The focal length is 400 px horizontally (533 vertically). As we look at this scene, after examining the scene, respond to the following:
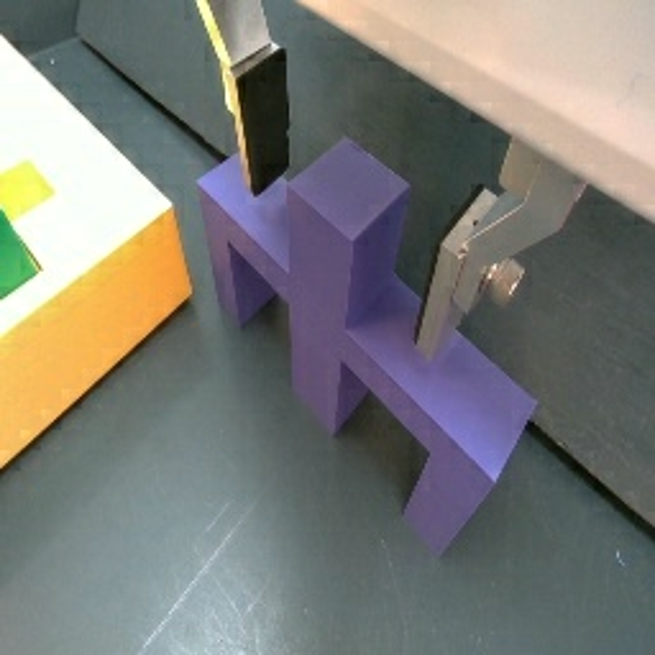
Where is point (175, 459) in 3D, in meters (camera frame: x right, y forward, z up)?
(-0.070, 0.192, -0.048)

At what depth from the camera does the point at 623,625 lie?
6.55 inches

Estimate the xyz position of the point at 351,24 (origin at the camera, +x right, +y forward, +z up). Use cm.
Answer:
(0.7, 8.3, 4.8)

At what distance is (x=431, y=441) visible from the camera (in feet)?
0.456

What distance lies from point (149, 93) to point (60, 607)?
0.950ft

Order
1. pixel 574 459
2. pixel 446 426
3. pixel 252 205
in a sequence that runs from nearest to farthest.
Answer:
pixel 446 426
pixel 252 205
pixel 574 459

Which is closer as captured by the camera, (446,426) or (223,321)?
(446,426)

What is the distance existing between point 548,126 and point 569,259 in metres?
0.154

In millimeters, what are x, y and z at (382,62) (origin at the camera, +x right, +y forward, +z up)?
(36, 232, 116)

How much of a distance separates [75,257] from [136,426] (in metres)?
0.067

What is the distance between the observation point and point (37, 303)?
0.541 feet

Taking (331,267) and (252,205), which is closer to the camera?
(331,267)

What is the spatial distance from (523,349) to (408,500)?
8.2 centimetres

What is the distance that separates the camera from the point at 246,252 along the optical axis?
18.0cm

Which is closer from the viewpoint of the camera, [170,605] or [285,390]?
[170,605]

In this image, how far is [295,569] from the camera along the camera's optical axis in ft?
0.562

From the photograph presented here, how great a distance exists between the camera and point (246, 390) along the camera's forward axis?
21.2 cm

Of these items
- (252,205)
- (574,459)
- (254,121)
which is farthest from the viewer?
(574,459)

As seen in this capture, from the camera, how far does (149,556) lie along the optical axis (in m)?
0.171

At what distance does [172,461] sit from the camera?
0.191 m

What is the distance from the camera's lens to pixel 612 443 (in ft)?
0.605

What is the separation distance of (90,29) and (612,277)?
43.8cm

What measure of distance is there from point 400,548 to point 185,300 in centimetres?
15.7
